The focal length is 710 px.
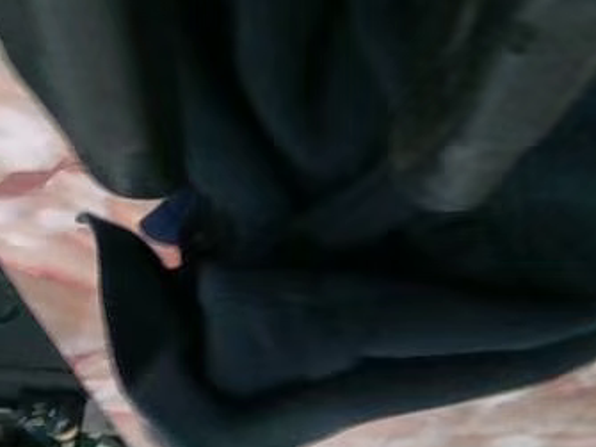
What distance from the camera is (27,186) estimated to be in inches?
11.49

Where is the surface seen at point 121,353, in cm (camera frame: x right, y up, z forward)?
(-3.4, -2.5, 13.4)

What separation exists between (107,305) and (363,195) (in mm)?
51

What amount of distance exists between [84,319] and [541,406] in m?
0.339

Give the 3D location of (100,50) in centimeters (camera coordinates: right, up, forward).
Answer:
(-1.7, 1.5, 6.1)

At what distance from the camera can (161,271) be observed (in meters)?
0.128

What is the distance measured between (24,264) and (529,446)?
0.467 meters

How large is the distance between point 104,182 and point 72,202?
23.3 centimetres

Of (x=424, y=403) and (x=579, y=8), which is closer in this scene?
(x=579, y=8)

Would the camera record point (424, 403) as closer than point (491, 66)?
No

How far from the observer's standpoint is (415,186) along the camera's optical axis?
82mm

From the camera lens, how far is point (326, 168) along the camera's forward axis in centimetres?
12.2

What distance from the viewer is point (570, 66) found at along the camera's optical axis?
2.46 inches

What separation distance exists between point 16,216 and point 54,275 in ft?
0.185

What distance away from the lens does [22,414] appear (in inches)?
40.70

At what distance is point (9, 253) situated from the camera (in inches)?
13.49

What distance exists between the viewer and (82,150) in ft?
0.248

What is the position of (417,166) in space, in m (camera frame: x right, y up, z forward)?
(0.014, 0.007, 0.082)

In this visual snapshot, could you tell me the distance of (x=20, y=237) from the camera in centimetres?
32.7

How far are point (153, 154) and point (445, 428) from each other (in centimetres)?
55.8
